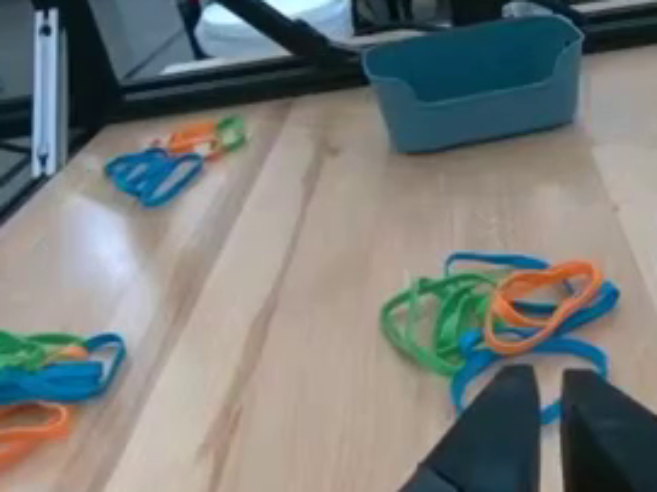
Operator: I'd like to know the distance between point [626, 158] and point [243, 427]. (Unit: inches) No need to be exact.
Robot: 12
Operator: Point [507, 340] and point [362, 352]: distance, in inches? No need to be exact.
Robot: 3
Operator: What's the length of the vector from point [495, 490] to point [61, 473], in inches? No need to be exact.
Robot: 12
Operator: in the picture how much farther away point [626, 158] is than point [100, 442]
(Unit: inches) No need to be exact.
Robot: 5
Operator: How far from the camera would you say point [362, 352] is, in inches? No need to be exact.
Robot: 14
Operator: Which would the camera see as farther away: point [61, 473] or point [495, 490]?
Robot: point [61, 473]
